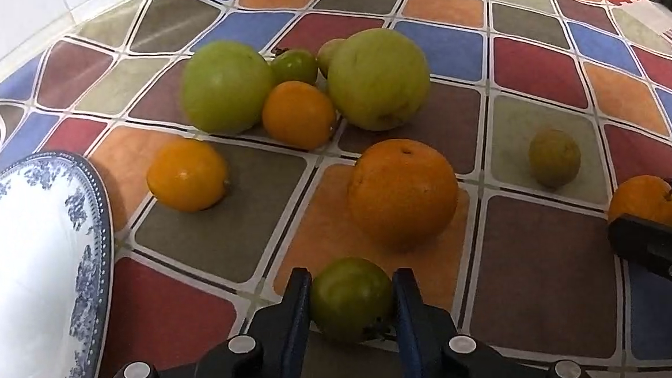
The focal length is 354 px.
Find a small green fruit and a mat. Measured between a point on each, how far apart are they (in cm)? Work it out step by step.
Small green fruit: at (351, 297), depth ≈ 10.2 cm
Mat: at (528, 74), depth ≈ 20.7 cm
Difference across the image ≈ 16.1 cm
Depth difference = 20.7 − 10.2 = 10.5 cm
Straight-line distance = √(difference across the image² + depth difference²) = √(16.1² + 10.5²) = 19.2 cm
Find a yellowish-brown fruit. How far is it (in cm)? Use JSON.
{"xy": [555, 158], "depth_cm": 13.8}
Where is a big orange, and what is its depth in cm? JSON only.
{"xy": [402, 194], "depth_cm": 11.7}
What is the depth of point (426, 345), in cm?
8.0
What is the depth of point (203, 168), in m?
0.139
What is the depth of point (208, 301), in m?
0.127
